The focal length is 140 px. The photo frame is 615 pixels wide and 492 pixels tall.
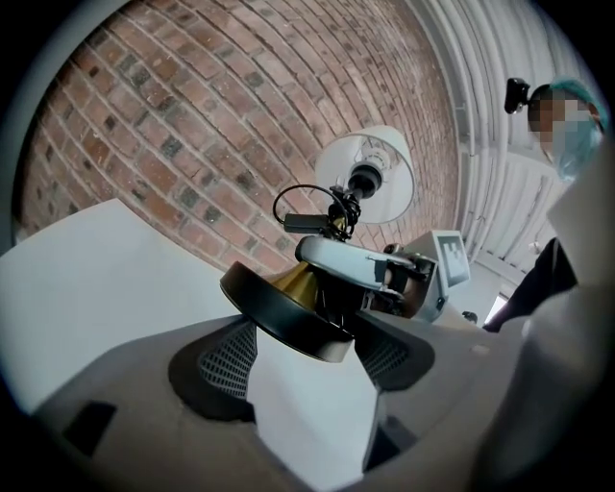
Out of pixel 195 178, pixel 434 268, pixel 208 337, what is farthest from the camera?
pixel 195 178

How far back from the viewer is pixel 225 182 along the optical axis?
0.286m

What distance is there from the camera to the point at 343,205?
0.173 meters

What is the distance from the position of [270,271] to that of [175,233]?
0.281 m

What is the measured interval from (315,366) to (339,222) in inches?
14.91

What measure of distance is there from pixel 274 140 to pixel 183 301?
1.250 feet

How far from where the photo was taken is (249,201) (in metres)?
0.329

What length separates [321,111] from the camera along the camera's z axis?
0.305 meters

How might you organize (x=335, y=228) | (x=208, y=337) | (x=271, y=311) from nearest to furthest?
(x=208, y=337) → (x=271, y=311) → (x=335, y=228)

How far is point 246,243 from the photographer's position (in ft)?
1.212

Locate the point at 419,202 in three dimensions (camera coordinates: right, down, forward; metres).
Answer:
(0.665, -0.250, 0.722)

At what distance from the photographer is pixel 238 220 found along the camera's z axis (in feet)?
1.104

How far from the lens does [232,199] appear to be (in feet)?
1.013

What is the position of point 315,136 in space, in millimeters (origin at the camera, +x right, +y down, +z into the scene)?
(21, -283, 331)

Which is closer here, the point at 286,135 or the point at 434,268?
the point at 434,268

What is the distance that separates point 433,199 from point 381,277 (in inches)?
45.81

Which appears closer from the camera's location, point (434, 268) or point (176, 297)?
point (434, 268)

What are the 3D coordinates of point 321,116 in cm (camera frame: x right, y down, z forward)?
(3.7, -33.9, 31.1)

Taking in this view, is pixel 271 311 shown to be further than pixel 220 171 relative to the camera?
No

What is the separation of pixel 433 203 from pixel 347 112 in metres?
0.961

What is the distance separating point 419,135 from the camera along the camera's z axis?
50.9 cm

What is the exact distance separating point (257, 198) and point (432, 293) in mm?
366

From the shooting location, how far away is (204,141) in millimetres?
228
